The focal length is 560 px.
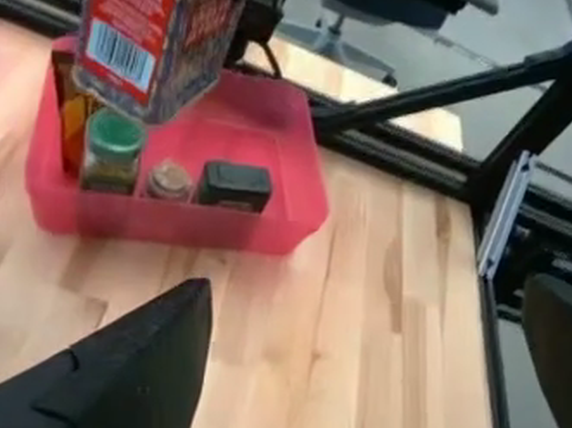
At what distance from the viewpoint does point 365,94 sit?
75.8 cm

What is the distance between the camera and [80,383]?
6.7cm

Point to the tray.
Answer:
[279,214]

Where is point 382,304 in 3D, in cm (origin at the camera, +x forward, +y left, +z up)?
(55.5, -9.7, -9.0)

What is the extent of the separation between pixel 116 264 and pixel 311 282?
18.0 centimetres

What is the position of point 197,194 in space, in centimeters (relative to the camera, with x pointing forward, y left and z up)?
(48.8, 7.5, 1.7)

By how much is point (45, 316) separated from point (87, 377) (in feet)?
1.315

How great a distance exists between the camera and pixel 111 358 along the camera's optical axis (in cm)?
7.3

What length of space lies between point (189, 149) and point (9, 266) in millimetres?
213

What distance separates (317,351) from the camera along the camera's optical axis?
19.55 inches

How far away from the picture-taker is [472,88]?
1.918 feet

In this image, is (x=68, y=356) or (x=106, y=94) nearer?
(x=68, y=356)

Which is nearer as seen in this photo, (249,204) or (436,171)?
(249,204)

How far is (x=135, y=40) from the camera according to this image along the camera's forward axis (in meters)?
0.218

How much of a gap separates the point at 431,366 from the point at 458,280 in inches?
4.86

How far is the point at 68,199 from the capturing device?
17.42 inches

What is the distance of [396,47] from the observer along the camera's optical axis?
2530 mm

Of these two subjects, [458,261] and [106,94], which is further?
[458,261]
